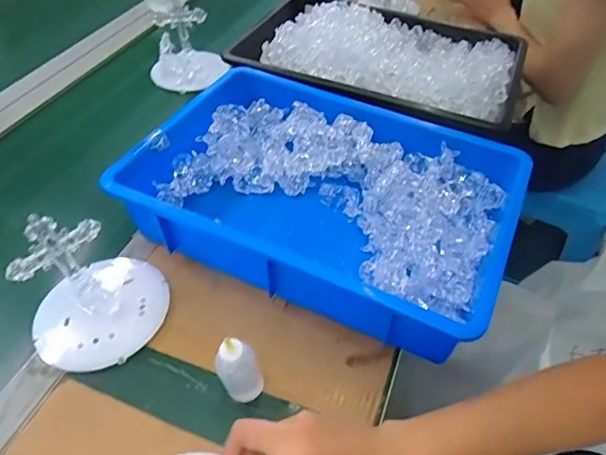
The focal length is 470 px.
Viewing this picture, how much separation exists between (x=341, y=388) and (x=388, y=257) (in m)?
0.144

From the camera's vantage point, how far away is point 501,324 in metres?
0.623

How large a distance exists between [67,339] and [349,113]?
1.332ft

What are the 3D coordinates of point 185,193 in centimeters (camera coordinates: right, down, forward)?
(-14.2, -4.2, 58.2)

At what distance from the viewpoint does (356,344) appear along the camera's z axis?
472mm

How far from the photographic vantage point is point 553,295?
96.3 cm

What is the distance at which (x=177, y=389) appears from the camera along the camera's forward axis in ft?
1.469

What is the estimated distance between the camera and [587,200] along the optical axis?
3.316ft

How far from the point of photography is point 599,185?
1019 millimetres

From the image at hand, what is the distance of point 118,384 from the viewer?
44.9 cm

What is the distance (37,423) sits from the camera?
429 millimetres

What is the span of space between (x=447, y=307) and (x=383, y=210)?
155 millimetres

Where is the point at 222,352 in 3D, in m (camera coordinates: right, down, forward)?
(-0.064, 0.100, 0.380)

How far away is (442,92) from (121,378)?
20.32 inches

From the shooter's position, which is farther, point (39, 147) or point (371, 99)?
point (39, 147)

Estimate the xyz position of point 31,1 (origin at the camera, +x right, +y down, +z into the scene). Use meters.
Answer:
(-0.600, -0.503, 1.087)

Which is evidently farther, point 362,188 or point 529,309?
point 529,309

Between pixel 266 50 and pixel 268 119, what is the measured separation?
15.3cm

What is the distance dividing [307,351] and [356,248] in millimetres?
139

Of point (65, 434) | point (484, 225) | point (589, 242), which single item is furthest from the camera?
point (589, 242)

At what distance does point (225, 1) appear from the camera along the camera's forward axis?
5.649 feet

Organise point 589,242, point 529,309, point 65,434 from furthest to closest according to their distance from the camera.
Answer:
point 589,242
point 529,309
point 65,434
